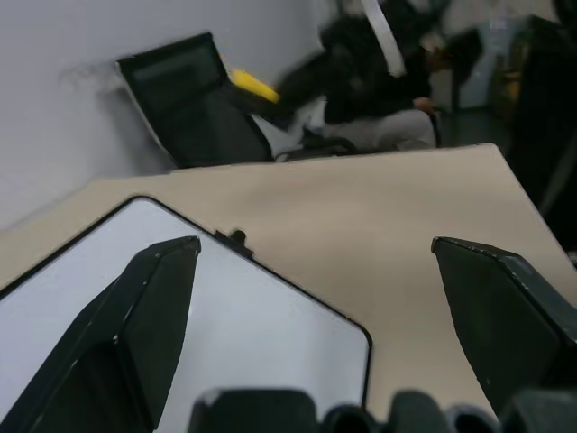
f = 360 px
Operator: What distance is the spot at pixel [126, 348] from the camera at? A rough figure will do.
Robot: roughly 60 mm
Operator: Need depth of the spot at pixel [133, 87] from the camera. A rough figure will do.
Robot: roughly 863 mm
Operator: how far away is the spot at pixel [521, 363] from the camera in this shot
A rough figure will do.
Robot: roughly 66 mm
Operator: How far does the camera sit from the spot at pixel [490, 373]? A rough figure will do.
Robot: roughly 76 mm
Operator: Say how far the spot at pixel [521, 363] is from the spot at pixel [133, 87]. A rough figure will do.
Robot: roughly 967 mm
